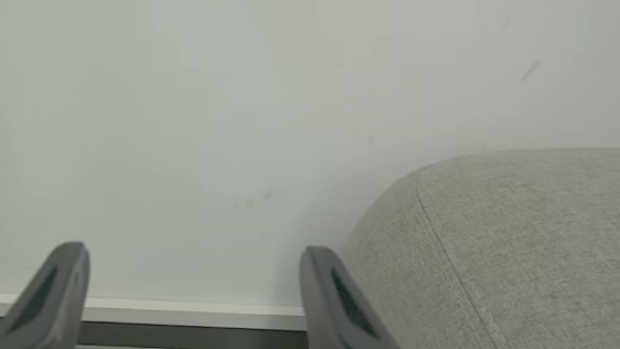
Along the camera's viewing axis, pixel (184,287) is 0.583 metres out.
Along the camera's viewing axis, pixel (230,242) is 0.558 metres out.
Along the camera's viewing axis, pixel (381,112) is 0.507 metres out.
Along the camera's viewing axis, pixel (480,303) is 0.263 metres out.
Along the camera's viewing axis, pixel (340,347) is 0.084 metres out.
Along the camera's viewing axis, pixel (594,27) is 0.494 metres out.
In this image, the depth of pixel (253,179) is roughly 0.526 metres.
